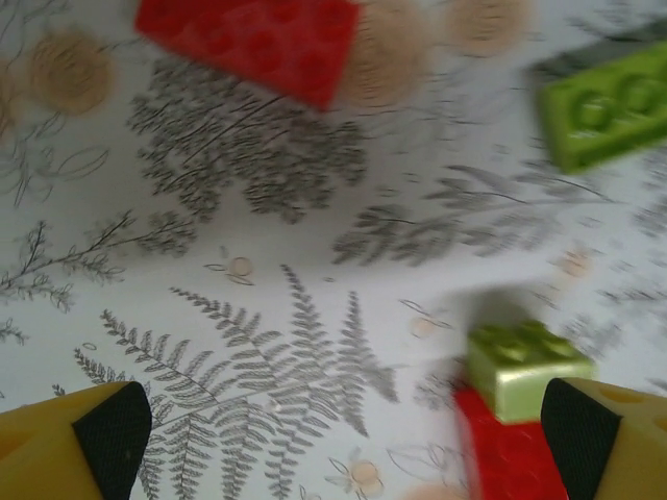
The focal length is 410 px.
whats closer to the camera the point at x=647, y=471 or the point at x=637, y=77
The point at x=647, y=471.
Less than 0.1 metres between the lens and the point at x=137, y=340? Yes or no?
No.
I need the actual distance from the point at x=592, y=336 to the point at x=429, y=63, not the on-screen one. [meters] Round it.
0.12 metres.
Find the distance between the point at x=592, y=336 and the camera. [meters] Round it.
0.16 metres.
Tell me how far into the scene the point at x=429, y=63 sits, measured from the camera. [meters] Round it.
0.14 metres.
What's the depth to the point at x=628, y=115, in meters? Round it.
0.14 metres.
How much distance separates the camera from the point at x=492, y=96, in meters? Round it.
0.15 metres.
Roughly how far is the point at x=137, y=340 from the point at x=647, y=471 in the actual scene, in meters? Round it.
0.16 metres.
